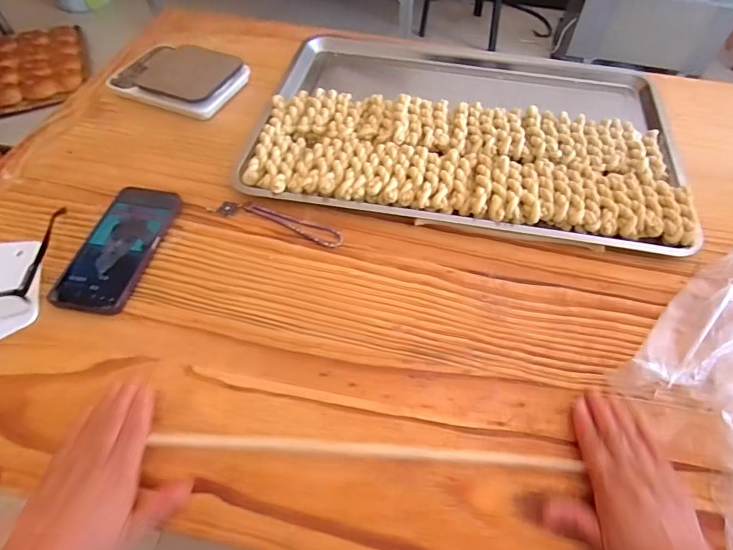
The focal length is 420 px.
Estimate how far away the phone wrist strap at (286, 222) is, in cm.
50.0
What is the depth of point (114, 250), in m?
0.463
